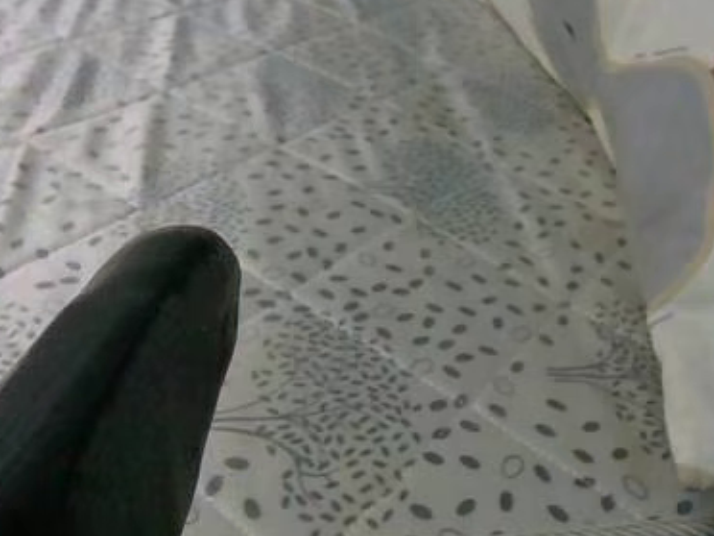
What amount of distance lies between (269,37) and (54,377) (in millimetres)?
565

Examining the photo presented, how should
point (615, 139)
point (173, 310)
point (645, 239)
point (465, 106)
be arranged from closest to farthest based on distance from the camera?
point (173, 310), point (645, 239), point (615, 139), point (465, 106)

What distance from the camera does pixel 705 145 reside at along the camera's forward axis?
346 mm

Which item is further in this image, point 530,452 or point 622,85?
point 622,85

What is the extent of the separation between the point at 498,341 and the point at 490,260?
61 mm

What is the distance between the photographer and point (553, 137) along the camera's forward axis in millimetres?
523

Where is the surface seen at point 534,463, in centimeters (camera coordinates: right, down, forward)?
(7.1, 7.8, 30.9)

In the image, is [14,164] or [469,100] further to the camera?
[469,100]

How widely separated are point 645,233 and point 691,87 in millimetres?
79

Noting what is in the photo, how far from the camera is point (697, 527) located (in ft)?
0.944

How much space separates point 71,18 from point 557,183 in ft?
1.254

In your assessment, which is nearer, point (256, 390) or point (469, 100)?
point (256, 390)

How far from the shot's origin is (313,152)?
47.6cm

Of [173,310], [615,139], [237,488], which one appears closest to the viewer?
[173,310]

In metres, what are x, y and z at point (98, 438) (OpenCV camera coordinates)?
(-0.021, 0.014, 0.067)

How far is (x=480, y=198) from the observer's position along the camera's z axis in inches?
17.89

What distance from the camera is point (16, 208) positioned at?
16.18 inches

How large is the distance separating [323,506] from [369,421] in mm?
42

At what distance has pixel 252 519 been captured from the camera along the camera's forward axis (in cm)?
28.3

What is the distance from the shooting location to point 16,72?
522mm

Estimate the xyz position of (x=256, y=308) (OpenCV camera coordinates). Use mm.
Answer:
(-45, 18, 365)

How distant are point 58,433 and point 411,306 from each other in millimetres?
314

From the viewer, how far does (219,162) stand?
1.502 feet
